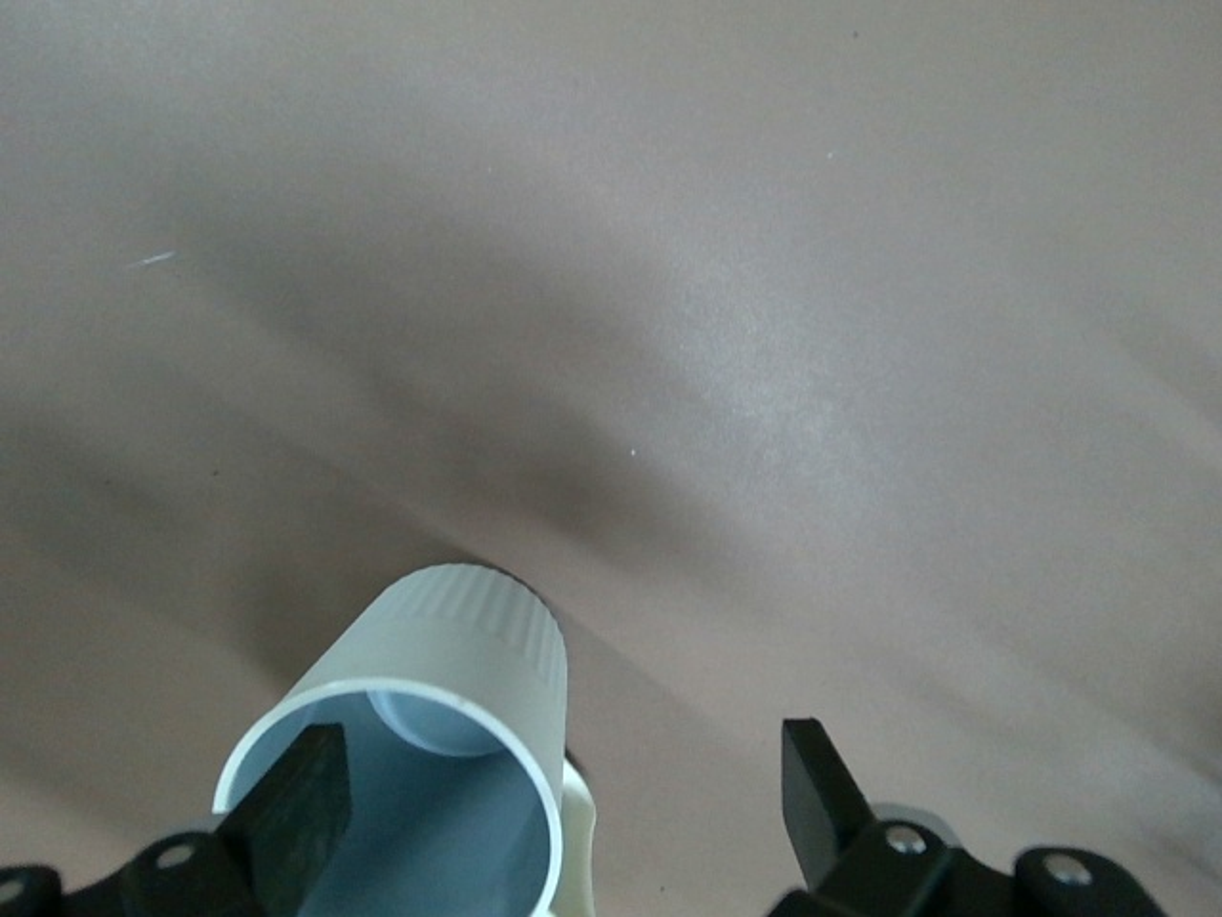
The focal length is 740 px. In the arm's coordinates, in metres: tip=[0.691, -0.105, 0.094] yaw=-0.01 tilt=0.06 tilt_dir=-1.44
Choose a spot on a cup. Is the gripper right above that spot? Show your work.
Cup: pixel (459, 671)
Spot straight below the gripper: (579, 585)
Offset right in the picture ≈ -0.027 m
Offset up in the picture ≈ 0.005 m, ignoring height (the point only appears below the landing spot because of the viewpoint)
Picture right, in the arm's axes = (cos(yaw), sin(yaw)) = (cos(-0.01), sin(-0.01)) = (1.000, -0.010)
Picture up, in the arm's axes = (-sin(yaw), cos(yaw)) = (0.010, 1.000)
Move = offset right × picture right + offset up × picture up = -0.027 × (1.000, -0.010) + 0.005 × (0.010, 1.000) = (-0.027, 0.005) m
Goal = tip + move = (0.691, -0.105) + (-0.027, 0.005) = (0.664, -0.100) m
Length of the move = √((-0.027)² + 0.005²) = 0.027 m
Lined up (within 0.02 m)? 0.027 ≥ 0.02, so no
